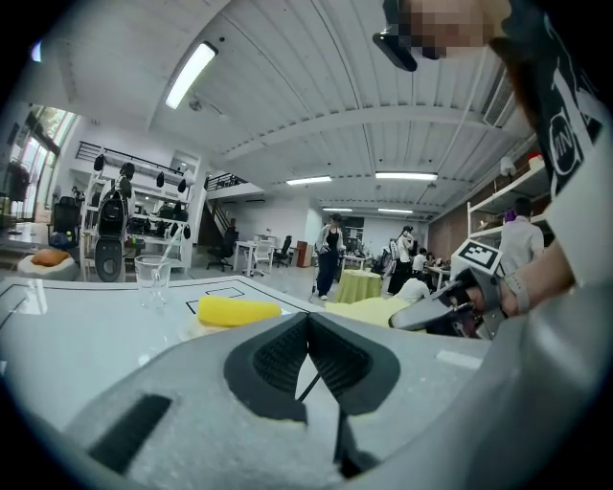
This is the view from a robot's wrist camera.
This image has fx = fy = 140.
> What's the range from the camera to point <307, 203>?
490.7 centimeters or so.
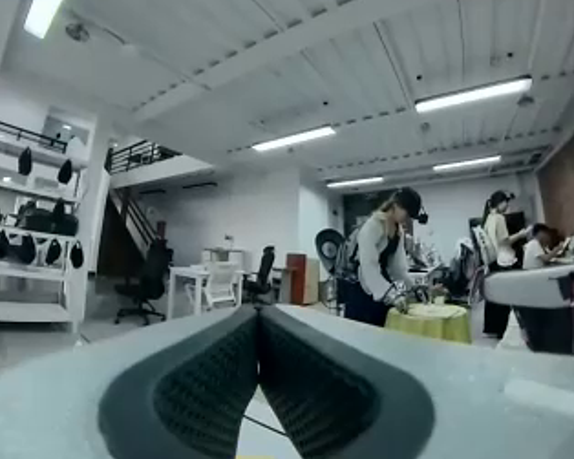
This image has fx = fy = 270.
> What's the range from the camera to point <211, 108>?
340.6 centimeters or so.
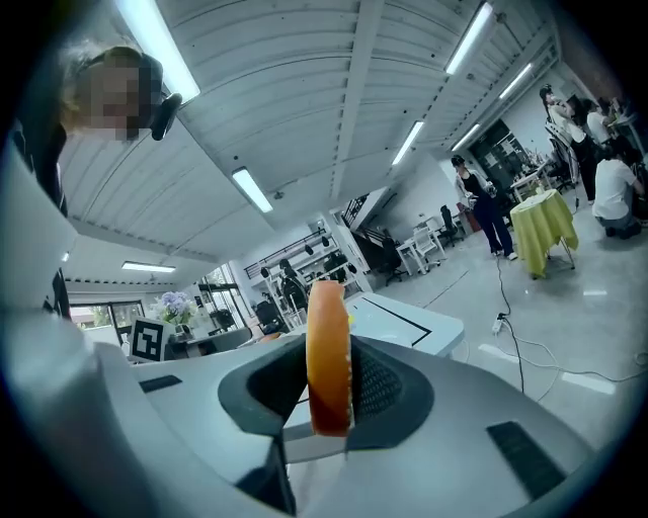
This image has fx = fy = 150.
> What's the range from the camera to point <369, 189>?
429.9 centimeters or so.
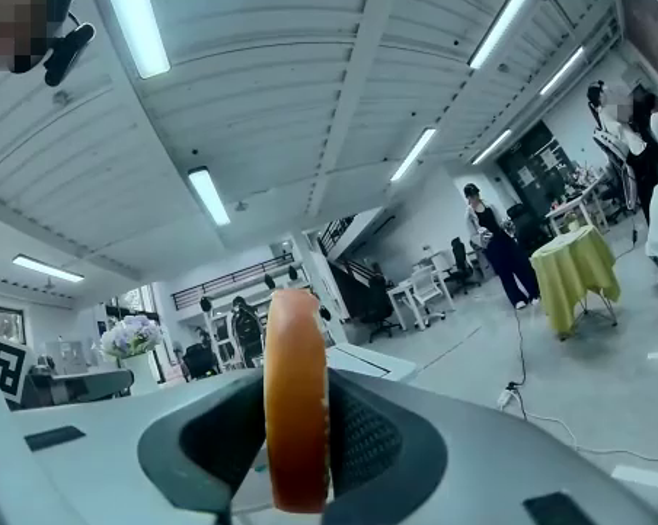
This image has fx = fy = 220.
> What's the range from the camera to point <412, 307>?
342.9 centimeters or so.
